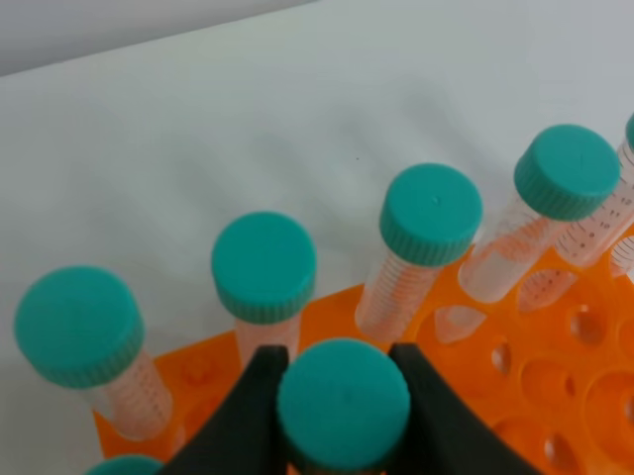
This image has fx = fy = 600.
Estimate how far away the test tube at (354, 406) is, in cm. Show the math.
Physical size ≈ 2.1 cm
Endpoints: (275, 406), (410, 406)
Size in the image = 410 - 275 = 135 px
Distance = focal length * physical size / size in the image = 600 * 2.1 / 135 = 9.3 cm
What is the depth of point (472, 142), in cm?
29.2
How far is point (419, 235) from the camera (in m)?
0.120
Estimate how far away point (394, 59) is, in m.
0.316
